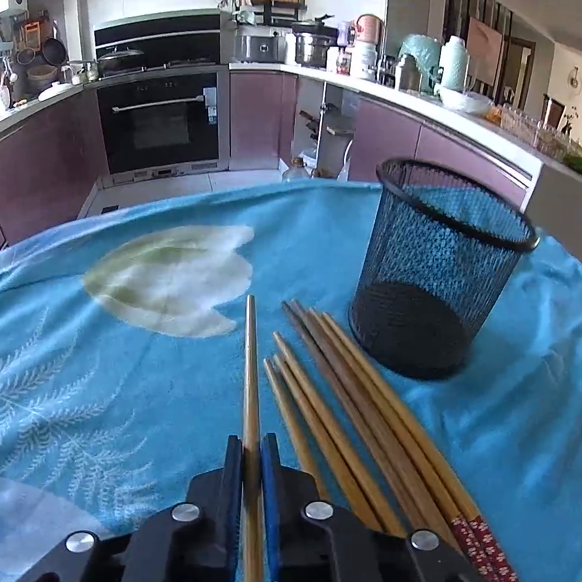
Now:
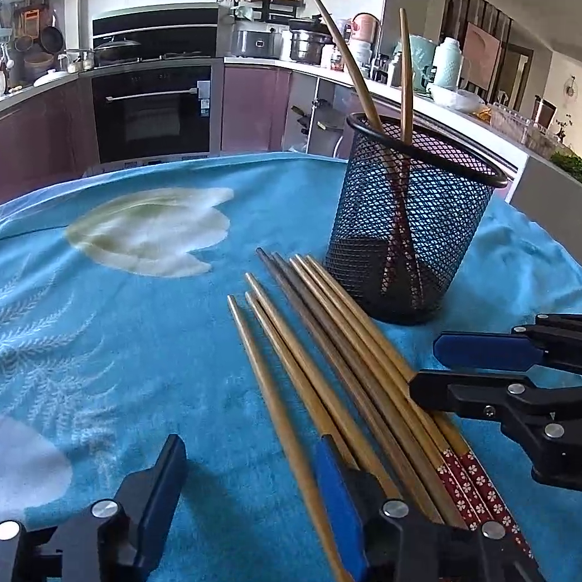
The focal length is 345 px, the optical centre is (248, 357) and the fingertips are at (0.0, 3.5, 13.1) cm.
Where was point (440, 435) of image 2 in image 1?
[454, 502]
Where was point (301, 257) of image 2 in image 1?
[327, 314]
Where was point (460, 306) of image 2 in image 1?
[484, 350]
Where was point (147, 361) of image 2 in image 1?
[181, 434]
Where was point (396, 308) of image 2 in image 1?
[424, 363]
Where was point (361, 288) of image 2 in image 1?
[390, 341]
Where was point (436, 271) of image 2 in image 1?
[465, 322]
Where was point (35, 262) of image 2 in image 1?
[54, 317]
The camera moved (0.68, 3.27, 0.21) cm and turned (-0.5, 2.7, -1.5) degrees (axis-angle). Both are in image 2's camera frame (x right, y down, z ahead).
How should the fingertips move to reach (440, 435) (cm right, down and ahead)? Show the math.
In image 1: (454, 502)
Lens distortion: too large to triangulate
Estimated depth ~ 12.9 cm
Right of the camera ~ 8.3 cm
Down from the camera ~ 3.4 cm
From the fingertips = (right, down, depth) - fingertips = (8.3, 3.4, 12.9) - (0.0, 3.5, 13.1) = (8.3, -0.1, -0.2) cm
Would the fingertips close on that exact spot? no
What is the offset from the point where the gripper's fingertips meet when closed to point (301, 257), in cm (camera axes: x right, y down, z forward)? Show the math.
In image 1: (327, 314)
Lens distortion: small
Corrected for the turn = (327, 314) rotated by (0.5, -2.7, 1.5) degrees = (311, 313)
Parallax in y = 313 - 257 = 56 px
Pixels from centre = 313 - 357 = -44 px
Depth = (focal length * move down - pixels from centre * move ahead) / parallax = (345 * 3.27 - (-44) * 0.21) / 56 = (1128.15 - (-9.24)) / 56 = 1137.39 / 56 = 20.3 cm
Right of the camera ~ 3.2 cm
Down from the camera ~ -6.2 cm
From the fingertips = (right, down, depth) - fingertips = (3.2, -6.2, 20.3) - (0.0, 3.5, 13.1) = (3.2, -9.7, 7.2) cm
Would the fingertips close on that exact spot? no
